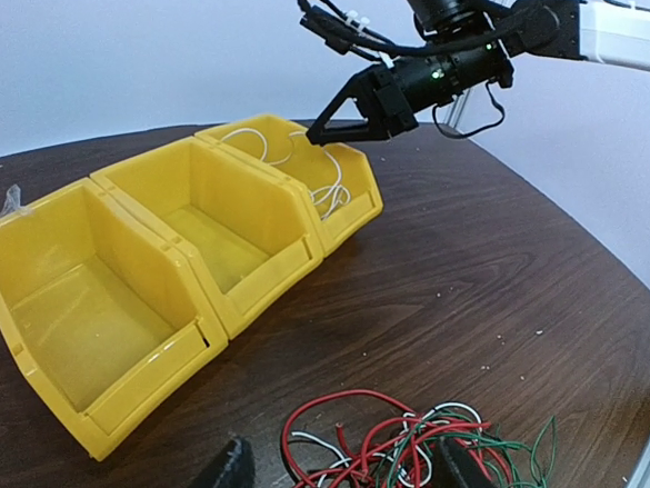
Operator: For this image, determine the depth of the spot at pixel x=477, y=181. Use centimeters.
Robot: 61.5
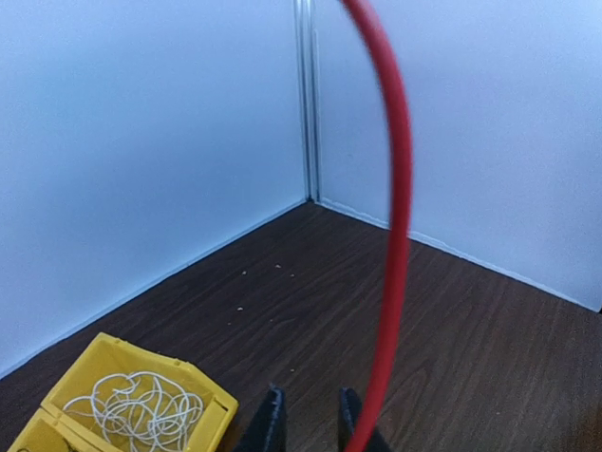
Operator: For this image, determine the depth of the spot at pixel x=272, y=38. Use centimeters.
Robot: 56.5
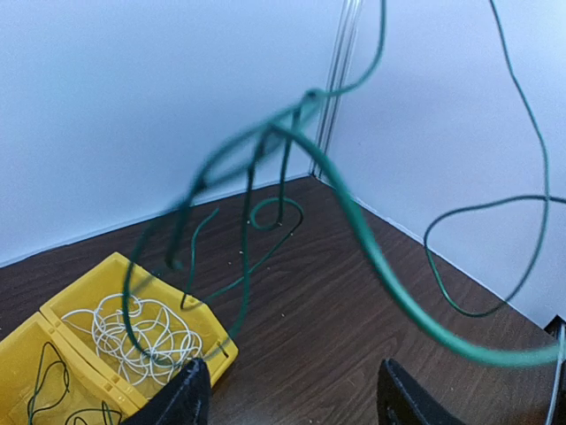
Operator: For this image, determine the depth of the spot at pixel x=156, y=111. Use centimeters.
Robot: 44.4
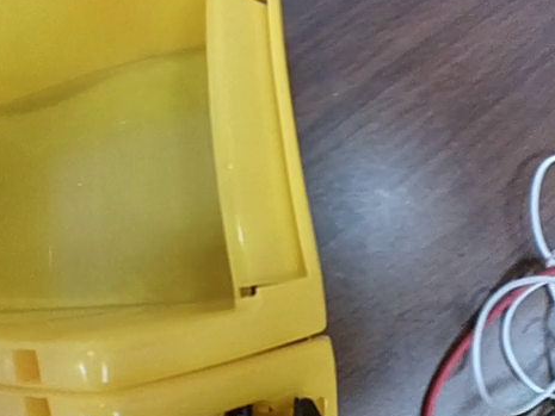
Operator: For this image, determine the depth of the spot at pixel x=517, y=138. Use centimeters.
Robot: 13.6
